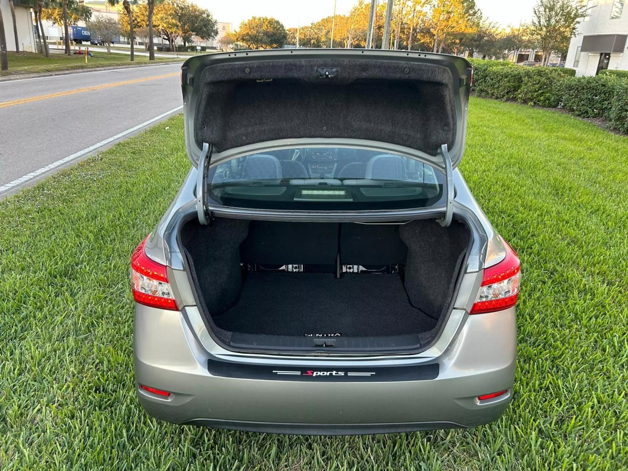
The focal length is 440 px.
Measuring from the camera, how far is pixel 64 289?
3.28 metres

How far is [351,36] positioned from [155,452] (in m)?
54.4

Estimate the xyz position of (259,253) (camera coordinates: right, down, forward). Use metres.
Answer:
(-0.39, 0.13, 3.08)

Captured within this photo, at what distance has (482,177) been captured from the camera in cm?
635

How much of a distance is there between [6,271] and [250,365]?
111 inches

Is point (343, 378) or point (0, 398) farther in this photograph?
point (0, 398)

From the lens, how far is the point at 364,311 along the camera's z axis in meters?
2.79

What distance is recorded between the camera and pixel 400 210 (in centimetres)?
202

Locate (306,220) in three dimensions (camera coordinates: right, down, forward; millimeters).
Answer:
(-36, -68, 2020)

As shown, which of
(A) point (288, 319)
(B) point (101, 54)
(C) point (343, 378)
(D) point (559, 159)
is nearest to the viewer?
(C) point (343, 378)

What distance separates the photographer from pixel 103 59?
38.4m

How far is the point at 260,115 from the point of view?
227cm

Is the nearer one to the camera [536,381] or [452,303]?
[452,303]

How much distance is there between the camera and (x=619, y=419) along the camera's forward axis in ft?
7.29

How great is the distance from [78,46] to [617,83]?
228 ft

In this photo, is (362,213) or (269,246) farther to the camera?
(269,246)

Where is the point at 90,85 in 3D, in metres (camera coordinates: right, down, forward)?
(-9.49, -6.37, 18.47)

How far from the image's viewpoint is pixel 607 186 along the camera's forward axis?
613 centimetres

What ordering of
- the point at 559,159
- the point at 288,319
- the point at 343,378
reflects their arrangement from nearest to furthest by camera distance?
the point at 343,378, the point at 288,319, the point at 559,159

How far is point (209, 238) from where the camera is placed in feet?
8.14

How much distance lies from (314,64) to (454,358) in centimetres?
138

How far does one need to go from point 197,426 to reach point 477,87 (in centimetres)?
1897

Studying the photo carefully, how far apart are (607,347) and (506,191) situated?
11.0 ft
